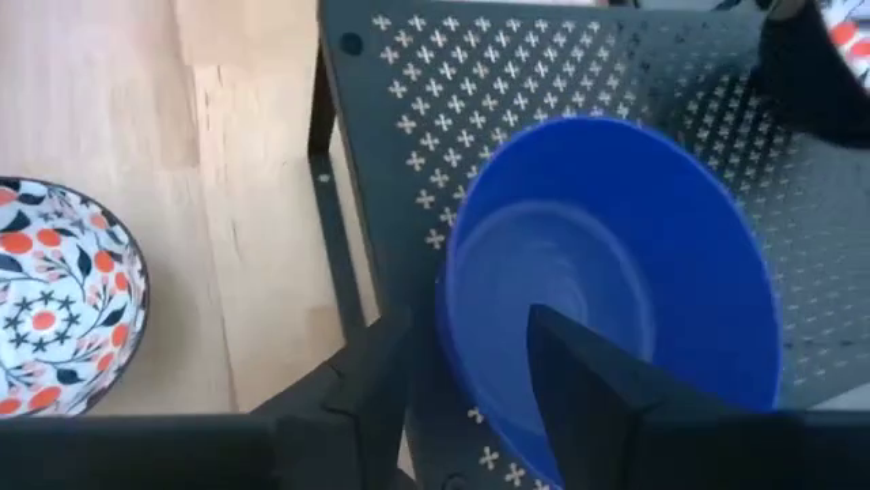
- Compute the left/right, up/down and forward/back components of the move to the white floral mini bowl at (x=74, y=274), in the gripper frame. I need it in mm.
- Move the gripper 202 millimetres to the left, 39 millimetres down and 117 millimetres forward.
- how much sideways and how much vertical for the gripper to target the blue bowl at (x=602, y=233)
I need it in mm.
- 56 millimetres to the right and 1 millimetre up.
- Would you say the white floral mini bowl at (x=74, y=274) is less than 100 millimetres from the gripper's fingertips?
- Nope.
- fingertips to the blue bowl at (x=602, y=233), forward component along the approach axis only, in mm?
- 68 millimetres.
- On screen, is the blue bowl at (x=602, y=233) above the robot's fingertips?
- Yep.
